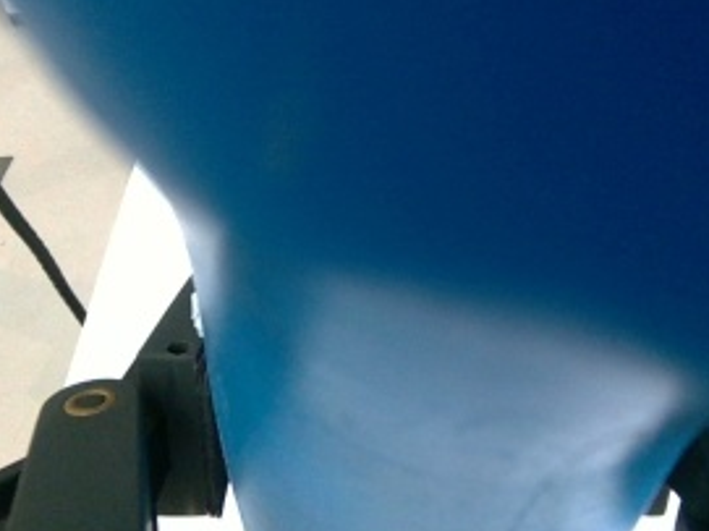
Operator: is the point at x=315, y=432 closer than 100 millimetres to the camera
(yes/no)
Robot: yes
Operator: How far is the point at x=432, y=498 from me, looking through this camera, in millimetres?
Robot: 67 millimetres
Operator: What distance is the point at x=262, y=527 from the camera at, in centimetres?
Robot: 8.0 centimetres
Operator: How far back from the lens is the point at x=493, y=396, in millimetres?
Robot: 57 millimetres
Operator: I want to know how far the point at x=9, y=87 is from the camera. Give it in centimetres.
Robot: 207.4 centimetres
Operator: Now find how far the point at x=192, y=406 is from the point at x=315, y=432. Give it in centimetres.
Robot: 2.2 centimetres
